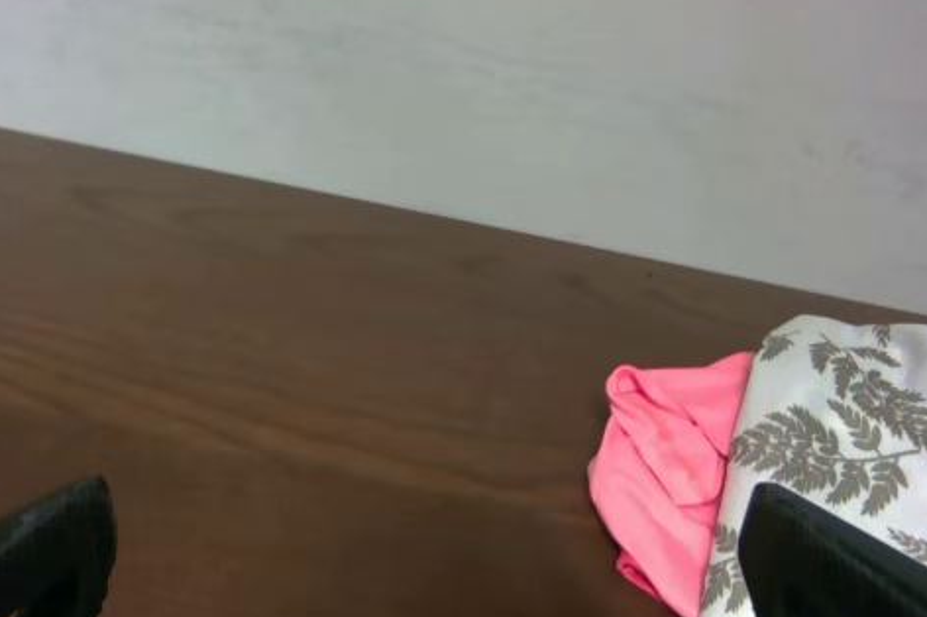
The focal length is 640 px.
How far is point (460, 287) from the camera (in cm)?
50.8
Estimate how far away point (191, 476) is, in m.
0.304
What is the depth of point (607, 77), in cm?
54.4
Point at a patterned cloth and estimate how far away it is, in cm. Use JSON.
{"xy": [900, 419], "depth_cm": 30.4}
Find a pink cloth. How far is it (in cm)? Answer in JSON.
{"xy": [656, 468], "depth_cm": 31.2}
